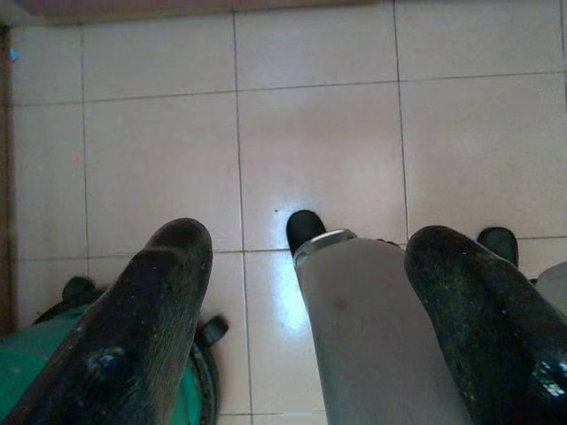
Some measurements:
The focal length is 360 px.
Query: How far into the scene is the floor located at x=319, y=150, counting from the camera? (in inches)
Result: 24.5 in, roughly.
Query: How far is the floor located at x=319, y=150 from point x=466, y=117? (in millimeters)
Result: Estimated: 261 mm.
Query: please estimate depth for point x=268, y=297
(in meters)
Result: Roughly 0.630 m.
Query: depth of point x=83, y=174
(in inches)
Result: Point x=83, y=174 sits about 25.2 in away.
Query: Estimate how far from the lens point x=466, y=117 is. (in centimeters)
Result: Close to 61.2 cm.
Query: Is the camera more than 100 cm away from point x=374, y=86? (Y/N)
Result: N
